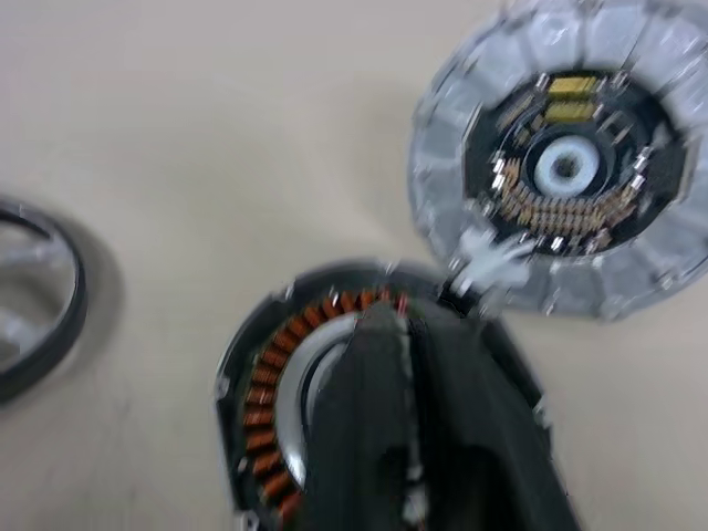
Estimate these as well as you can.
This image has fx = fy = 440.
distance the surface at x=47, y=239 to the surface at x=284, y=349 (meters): 0.103
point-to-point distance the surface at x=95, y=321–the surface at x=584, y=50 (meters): 0.169
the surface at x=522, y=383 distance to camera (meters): 0.125
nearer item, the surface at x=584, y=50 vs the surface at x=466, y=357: surface at x=466, y=357
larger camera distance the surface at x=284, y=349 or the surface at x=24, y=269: surface at x=24, y=269
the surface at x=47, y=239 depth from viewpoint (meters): 0.159
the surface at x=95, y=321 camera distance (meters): 0.149
